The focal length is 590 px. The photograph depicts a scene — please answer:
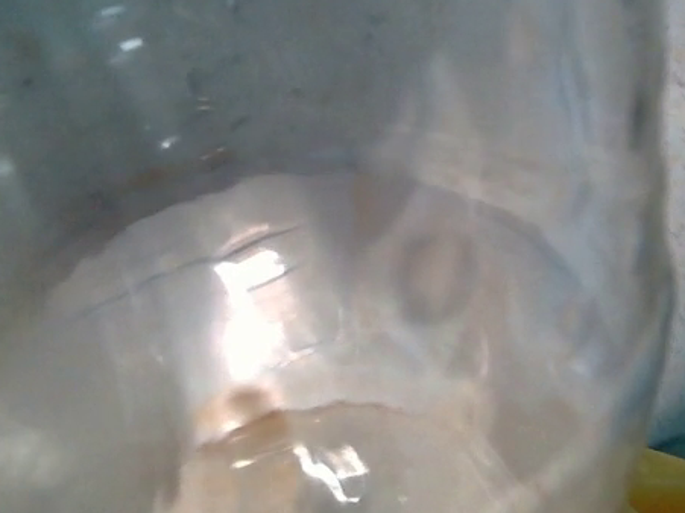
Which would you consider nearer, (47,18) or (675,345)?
(47,18)

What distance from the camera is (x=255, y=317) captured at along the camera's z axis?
11.7 cm

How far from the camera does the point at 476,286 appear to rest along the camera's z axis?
0.151 meters

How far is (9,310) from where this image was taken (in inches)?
3.53

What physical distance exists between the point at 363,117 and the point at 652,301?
0.143 metres

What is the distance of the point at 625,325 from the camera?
0.657ft

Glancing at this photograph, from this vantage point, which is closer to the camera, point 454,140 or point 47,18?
point 47,18

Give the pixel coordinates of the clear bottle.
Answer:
(303,173)

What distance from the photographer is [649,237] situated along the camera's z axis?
187mm

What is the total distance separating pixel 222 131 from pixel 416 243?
0.055 metres

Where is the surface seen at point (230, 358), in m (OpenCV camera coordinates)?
(-0.022, 0.020, 0.117)

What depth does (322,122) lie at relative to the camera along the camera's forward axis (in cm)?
10.7

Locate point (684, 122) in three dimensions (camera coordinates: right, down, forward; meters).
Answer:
(0.100, -0.039, 0.171)

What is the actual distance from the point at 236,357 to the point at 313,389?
0.023 metres

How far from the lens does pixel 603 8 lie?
0.135 meters

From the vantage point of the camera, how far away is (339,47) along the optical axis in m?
0.103

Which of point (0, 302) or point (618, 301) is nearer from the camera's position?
point (0, 302)

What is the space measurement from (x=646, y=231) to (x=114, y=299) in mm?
159
